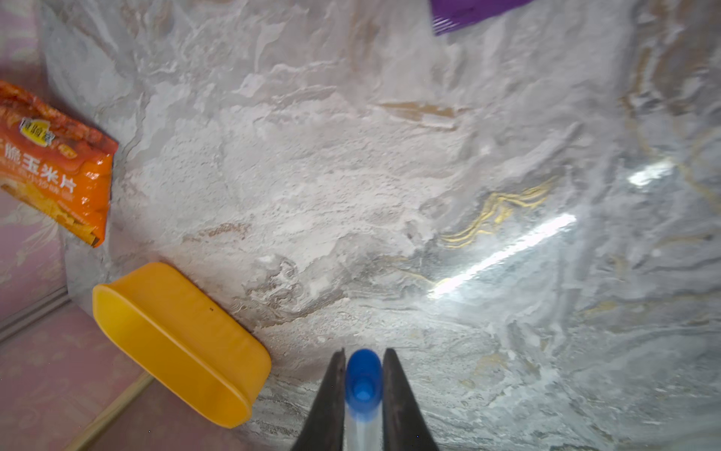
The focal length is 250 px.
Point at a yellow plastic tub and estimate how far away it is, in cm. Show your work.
Position in the image: (154, 312)
Edges: (115, 281), (254, 399)
Span in the image = sqrt((254 - 115)**2 + (399 - 281)**2) = 182 px
True span ~ 21.2 cm
Depth = focal length * true span / span in the image = 250 * 21.2 / 182 = 29.1 cm
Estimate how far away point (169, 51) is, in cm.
20.2
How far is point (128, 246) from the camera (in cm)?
37.1
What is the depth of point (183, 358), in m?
0.41
